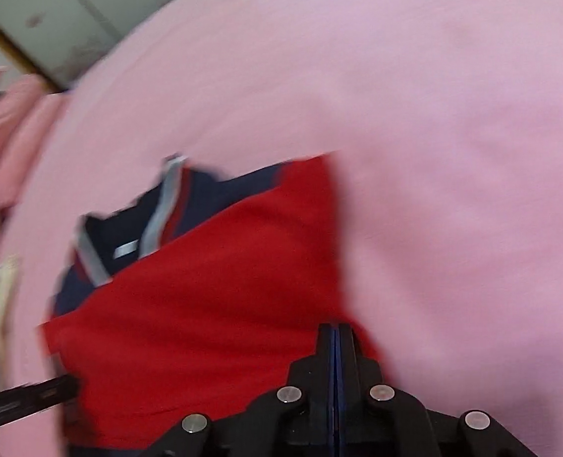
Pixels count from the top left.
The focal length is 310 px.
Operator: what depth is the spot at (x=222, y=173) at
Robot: It's roughly 7.4 inches from the lens.
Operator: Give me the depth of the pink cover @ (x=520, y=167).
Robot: About 4.1 inches.
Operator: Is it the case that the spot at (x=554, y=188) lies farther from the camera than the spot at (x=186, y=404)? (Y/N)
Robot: N
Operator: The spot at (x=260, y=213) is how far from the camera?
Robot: Maybe 5.7 inches.
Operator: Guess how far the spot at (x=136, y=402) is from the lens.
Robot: 5.7 inches, roughly.
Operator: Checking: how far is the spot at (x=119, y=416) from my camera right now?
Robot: The camera is 5.9 inches from the spot at (x=119, y=416).
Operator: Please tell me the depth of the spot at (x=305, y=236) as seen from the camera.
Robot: 5.3 inches.
